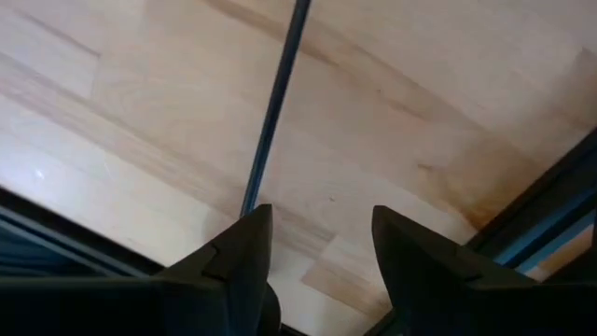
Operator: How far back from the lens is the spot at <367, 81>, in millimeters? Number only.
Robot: 142
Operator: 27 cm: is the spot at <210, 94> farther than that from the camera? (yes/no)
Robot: no
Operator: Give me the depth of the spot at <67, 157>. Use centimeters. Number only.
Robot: 18.2
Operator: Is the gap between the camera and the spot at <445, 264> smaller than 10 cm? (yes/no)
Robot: yes
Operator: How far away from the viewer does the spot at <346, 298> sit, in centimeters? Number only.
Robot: 20.7
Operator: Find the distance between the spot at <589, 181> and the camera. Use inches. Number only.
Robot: 5.2
